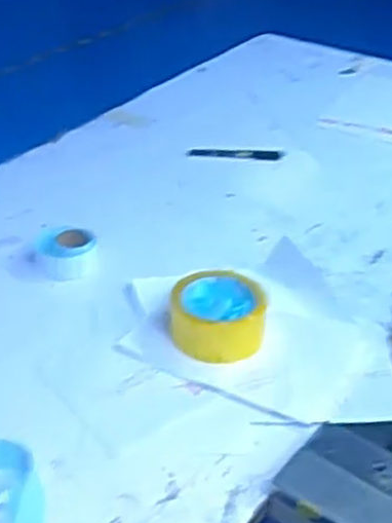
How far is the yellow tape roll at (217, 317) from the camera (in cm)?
80.3
